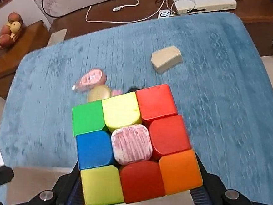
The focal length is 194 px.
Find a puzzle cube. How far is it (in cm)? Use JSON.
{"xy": [133, 145], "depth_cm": 8.7}
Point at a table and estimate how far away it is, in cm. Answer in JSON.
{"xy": [224, 111], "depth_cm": 30.8}
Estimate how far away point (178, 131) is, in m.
0.088
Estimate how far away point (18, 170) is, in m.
0.266
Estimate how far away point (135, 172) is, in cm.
8.2
